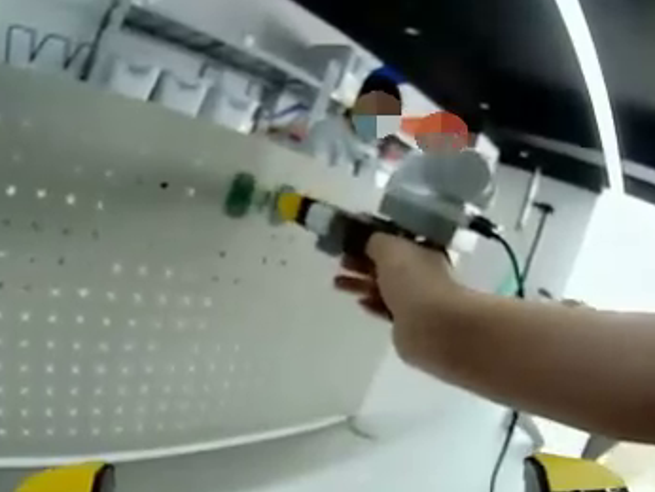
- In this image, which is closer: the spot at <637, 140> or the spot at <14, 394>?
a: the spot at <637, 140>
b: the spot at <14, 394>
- b
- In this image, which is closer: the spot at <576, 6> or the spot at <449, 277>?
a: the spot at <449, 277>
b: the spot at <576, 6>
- a
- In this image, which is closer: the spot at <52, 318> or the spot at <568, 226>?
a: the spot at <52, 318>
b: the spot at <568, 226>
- a
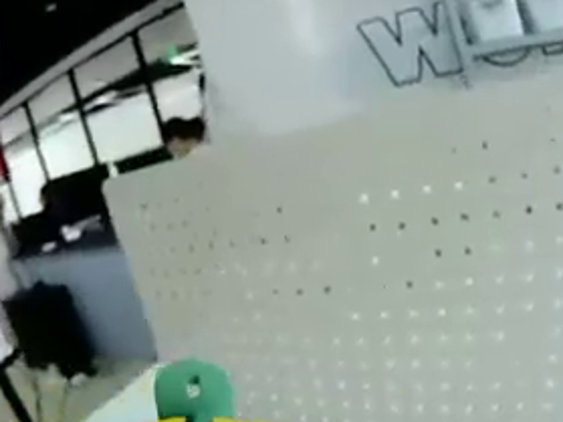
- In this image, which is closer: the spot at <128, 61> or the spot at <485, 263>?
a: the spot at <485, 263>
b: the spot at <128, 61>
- a
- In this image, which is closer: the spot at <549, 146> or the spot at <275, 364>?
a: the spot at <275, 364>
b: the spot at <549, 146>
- b
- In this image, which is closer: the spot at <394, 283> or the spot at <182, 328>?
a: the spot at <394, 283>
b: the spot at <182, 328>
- a
